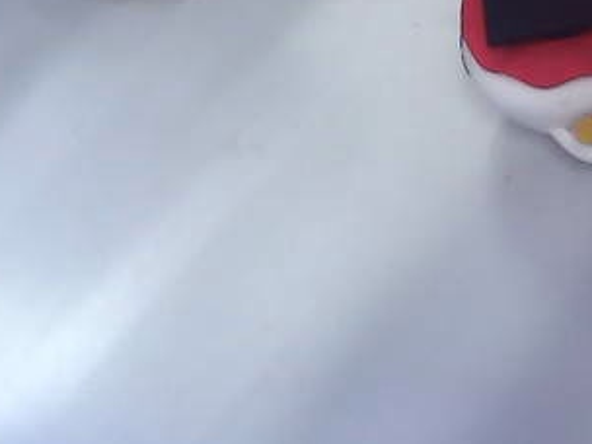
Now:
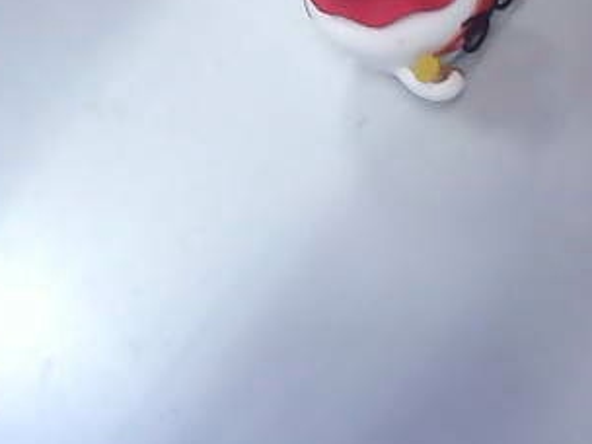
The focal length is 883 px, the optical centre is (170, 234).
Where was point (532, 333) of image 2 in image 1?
out of view
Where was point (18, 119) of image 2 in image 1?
[156, 152]
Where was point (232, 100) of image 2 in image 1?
[374, 147]
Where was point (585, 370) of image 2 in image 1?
out of view
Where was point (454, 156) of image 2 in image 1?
out of view
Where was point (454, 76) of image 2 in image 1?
out of view
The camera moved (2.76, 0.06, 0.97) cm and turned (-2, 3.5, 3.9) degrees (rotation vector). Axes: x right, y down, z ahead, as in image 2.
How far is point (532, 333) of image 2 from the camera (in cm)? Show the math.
Match in image 1: out of view, so can't triangulate
Depth ~ 22.7 cm
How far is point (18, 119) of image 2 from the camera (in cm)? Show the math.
Match in image 1: (156, 152)
Lens distortion: small
Without the rotation = (156, 152) rotated by (2, -3.5, -3.9) degrees = (95, 124)
Disparity in x = 95 - 18 = 77 px
Pixels from centre = 95 - 170 = -75 px
Depth = (focal length * move right - pixels from centre * move ahead) / disparity = (883 * 2.76 - (-75) * 0.97) / 77 = (2437.08 - (-72.75)) / 77 = 2509.83 / 77 = 32.6 cm
